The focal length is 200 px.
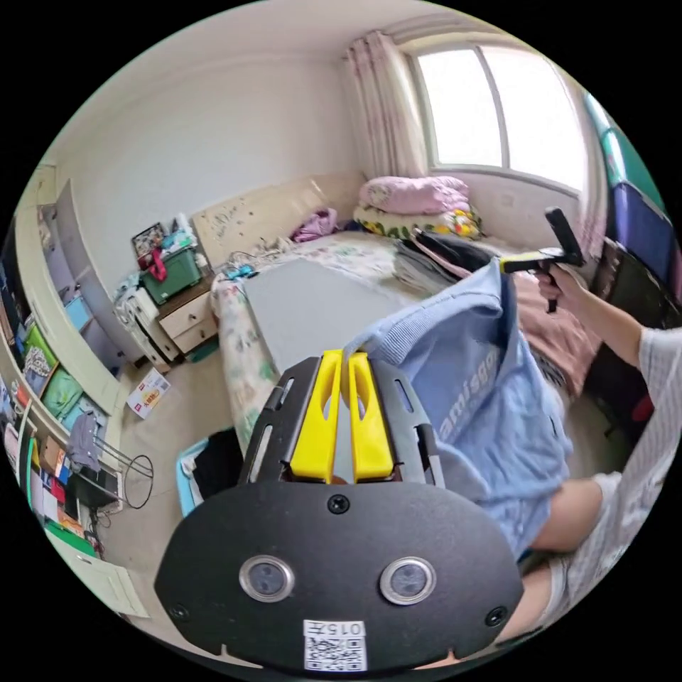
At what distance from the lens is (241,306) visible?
36.90 inches

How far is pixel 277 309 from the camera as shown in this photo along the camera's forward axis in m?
0.803

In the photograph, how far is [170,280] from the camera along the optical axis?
1.221 meters

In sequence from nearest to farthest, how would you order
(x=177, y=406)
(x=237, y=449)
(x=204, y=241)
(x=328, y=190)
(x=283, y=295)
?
1. (x=237, y=449)
2. (x=283, y=295)
3. (x=177, y=406)
4. (x=204, y=241)
5. (x=328, y=190)

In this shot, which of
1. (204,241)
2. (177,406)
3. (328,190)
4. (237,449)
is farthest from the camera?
(328,190)

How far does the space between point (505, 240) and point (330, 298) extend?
5.322ft

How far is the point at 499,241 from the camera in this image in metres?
1.170

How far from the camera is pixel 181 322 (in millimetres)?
1248

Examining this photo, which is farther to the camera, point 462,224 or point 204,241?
point 204,241

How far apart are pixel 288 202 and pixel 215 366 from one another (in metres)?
1.707

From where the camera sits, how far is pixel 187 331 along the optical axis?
4.307 feet

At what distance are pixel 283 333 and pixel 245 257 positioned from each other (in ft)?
4.004

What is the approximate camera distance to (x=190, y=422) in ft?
3.413

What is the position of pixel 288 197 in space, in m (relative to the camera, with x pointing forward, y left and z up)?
(1.642, 0.568, 1.527)

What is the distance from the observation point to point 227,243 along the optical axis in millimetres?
1550

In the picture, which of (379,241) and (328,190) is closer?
(379,241)

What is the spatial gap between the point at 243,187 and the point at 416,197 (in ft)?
5.159

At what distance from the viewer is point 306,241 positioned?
1705 millimetres

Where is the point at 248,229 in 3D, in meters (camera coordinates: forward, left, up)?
(1.593, 0.922, 1.139)

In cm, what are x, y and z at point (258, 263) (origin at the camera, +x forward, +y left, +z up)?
(138.2, 66.3, 65.2)

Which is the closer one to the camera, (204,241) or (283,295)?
(283,295)

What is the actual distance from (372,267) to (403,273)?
241mm

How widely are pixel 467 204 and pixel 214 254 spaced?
2.225 meters
